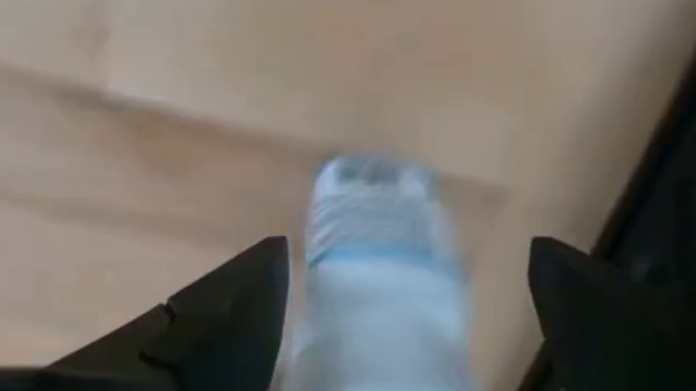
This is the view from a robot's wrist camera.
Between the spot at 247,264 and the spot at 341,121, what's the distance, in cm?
Approximately 7.5 cm.

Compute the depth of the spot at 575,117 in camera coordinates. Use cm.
Approximately 15.7 cm.

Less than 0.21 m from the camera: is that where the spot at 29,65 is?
Yes.

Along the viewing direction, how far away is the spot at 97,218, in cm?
Approximately 17.1 cm.

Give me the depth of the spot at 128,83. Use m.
Approximately 0.150 m.

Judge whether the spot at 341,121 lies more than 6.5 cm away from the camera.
Yes.

